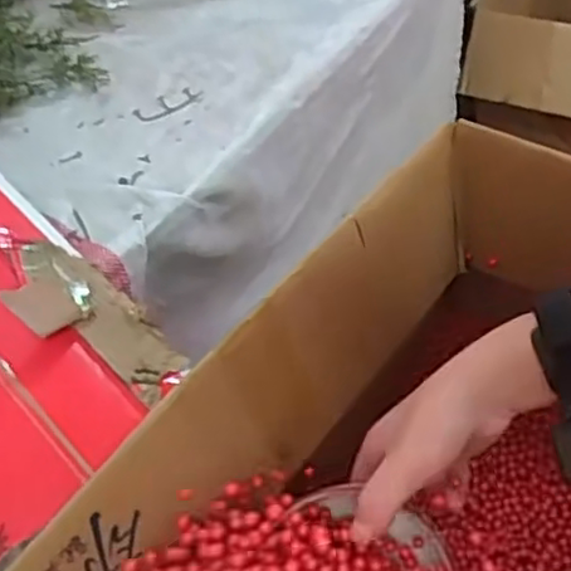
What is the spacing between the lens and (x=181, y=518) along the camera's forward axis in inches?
17.00

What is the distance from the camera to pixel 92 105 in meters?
0.726

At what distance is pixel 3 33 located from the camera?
0.742 m

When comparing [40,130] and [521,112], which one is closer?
[40,130]

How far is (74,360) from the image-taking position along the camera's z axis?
499mm

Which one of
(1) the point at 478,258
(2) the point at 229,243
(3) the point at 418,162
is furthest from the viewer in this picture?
(2) the point at 229,243

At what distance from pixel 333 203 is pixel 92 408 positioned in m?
0.555

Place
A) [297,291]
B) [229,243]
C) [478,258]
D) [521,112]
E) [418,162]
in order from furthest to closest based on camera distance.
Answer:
[521,112]
[229,243]
[478,258]
[418,162]
[297,291]

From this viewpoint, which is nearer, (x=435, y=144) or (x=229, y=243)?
(x=435, y=144)

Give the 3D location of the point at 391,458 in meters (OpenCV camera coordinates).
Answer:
(0.056, 0.091, 0.409)

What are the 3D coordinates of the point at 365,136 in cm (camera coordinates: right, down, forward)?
(9.9, -18.3, 94.8)

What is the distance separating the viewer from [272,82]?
2.348 feet

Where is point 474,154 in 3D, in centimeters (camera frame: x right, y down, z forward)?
(13.6, -9.4, 54.6)

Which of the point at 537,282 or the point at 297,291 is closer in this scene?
the point at 297,291

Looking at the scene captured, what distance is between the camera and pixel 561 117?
1.120 metres

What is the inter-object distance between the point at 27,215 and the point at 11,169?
0.117 meters

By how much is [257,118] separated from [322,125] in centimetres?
10.1

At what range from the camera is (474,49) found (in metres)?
1.140

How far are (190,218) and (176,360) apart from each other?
175mm

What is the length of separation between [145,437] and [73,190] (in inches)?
11.25

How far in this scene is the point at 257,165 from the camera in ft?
2.224

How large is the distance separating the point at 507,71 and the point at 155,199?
2.321ft

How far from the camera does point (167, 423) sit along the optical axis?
1.372 feet
